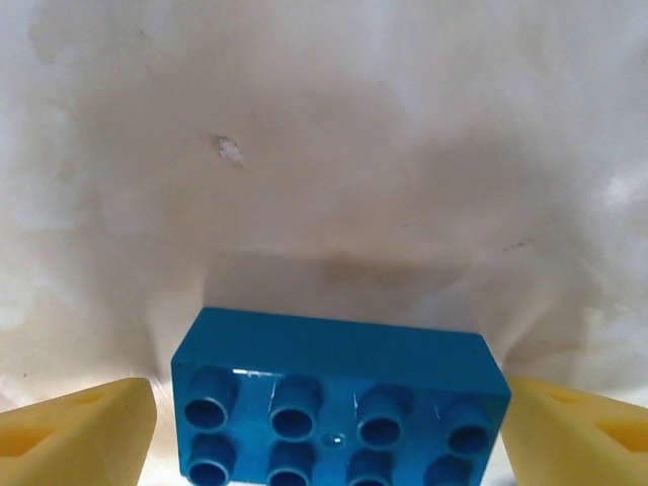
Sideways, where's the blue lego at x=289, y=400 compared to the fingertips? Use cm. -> 0.7 cm left
